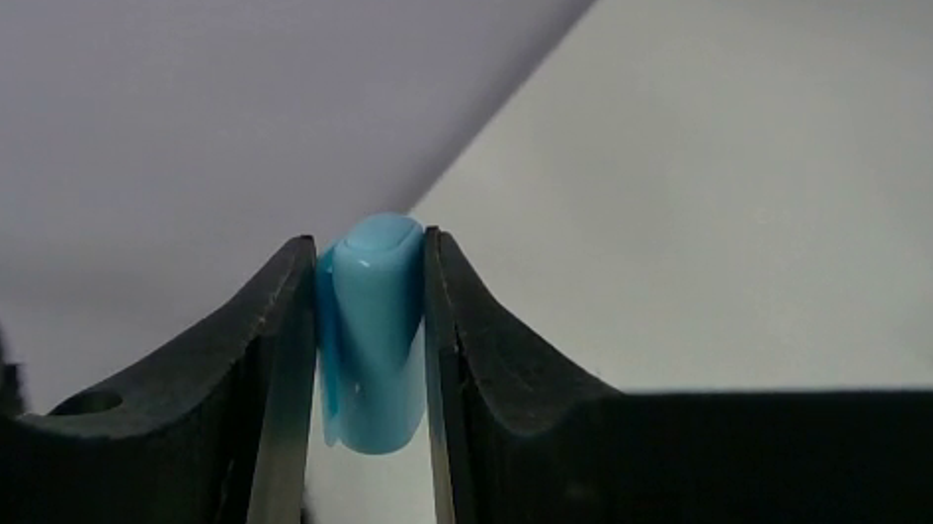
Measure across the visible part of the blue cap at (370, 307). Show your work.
Actual size ~ 4.4 cm
Edge pixels: (368, 218), (374, 456)
Size in the image = sqrt((374 - 368)**2 + (456 - 218)**2) = 238 px
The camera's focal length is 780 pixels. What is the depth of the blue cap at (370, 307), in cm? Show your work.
Depth = focal length * actual size / size in the image = 780 * 4.4 / 238 = 14.4 cm
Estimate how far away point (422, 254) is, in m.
0.14
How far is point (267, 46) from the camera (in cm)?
65.9
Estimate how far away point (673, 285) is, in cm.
48.7
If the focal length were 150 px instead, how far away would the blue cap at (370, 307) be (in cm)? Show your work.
Depth = focal length * actual size / size in the image = 150 * 4.4 / 238 = 2.8 cm
